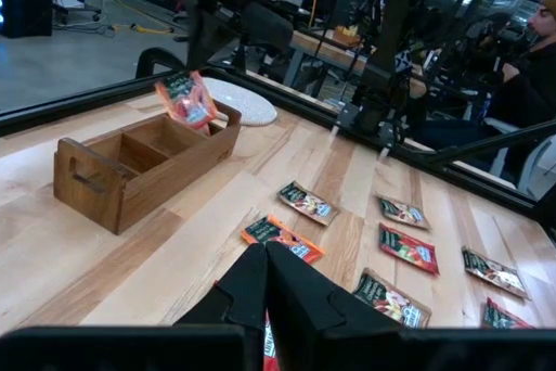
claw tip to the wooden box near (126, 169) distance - 0.210 m.
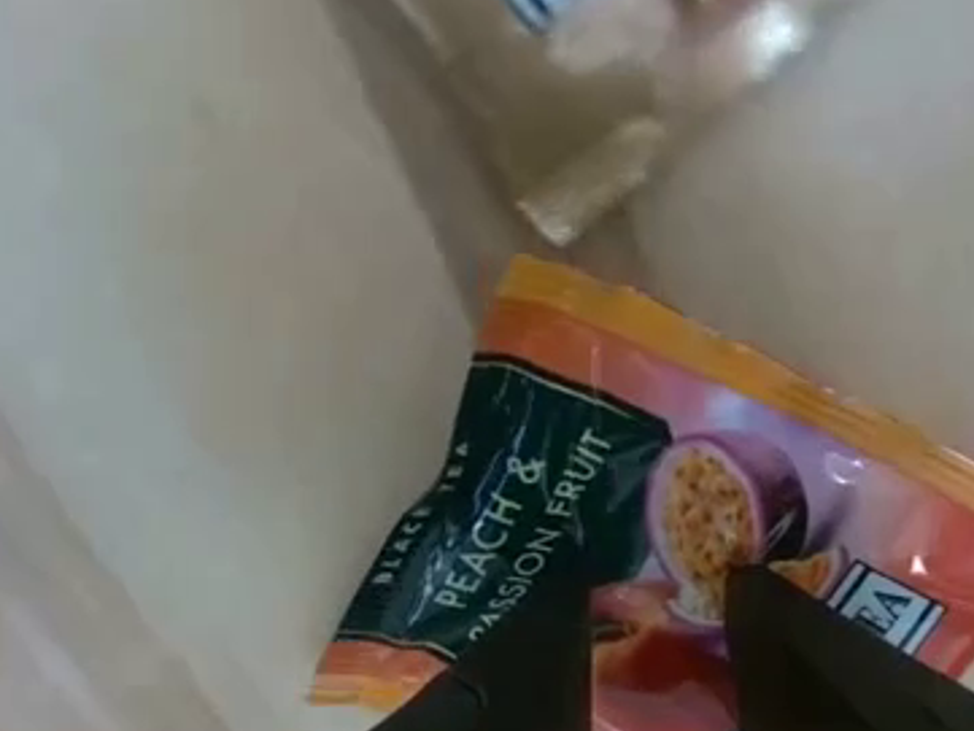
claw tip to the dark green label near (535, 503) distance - 0.024 m.
